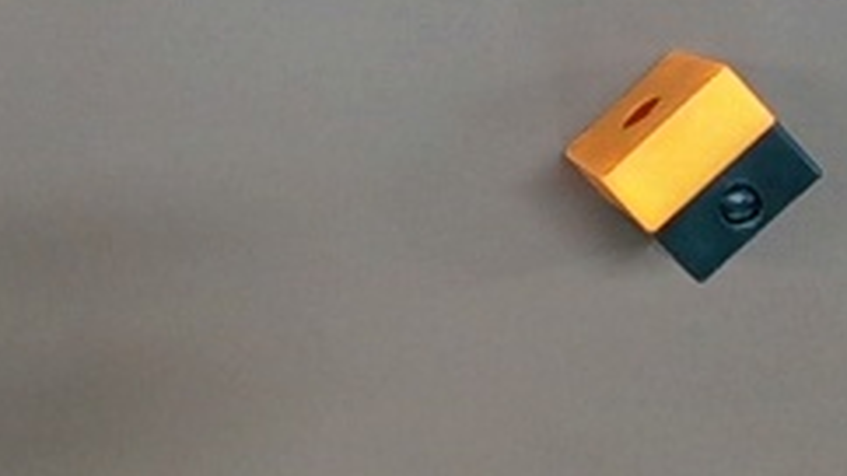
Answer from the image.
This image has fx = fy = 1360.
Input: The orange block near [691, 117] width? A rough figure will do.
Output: I'd estimate 75 mm.
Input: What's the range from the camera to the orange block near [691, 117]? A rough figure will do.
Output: That's 571 mm.
